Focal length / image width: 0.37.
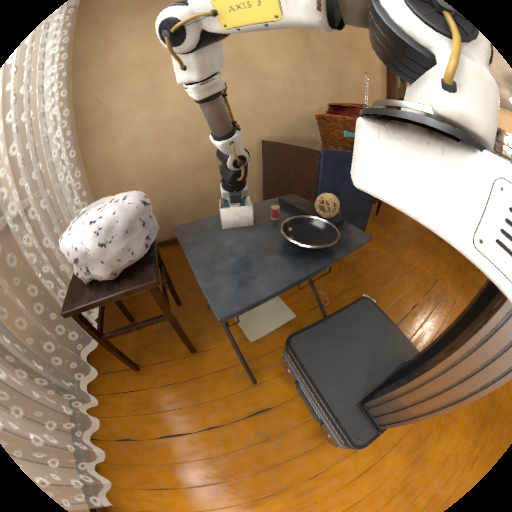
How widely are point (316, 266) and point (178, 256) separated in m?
1.111

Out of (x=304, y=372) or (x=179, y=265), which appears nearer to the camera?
(x=304, y=372)

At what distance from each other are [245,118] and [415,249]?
1768 mm

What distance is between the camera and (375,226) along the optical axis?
1.588 metres

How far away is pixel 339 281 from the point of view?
1.069 meters

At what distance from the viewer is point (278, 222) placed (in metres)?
0.615

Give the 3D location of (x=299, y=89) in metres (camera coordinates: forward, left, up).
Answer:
(1.057, -0.336, 1.287)

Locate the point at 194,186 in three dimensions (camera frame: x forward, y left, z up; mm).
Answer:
(1252, 437, 494)

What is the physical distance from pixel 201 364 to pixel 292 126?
1658 mm

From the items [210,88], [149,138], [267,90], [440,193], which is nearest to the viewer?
[440,193]

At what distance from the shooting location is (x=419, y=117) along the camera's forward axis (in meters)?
0.062

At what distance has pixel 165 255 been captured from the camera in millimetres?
1317

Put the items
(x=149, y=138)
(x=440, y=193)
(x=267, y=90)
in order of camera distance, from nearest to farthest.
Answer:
1. (x=440, y=193)
2. (x=149, y=138)
3. (x=267, y=90)

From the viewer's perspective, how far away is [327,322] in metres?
0.595

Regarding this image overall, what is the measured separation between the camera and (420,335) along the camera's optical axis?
0.703 metres

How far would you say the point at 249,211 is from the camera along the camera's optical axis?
1.871ft

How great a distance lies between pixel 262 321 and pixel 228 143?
763 mm

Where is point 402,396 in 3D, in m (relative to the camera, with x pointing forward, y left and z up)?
(0.229, -0.296, -0.283)

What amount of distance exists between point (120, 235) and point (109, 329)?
794 millimetres

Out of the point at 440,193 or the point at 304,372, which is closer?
the point at 440,193

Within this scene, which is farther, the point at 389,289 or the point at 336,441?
the point at 389,289

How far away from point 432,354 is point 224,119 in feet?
2.056

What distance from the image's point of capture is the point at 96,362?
0.632 metres
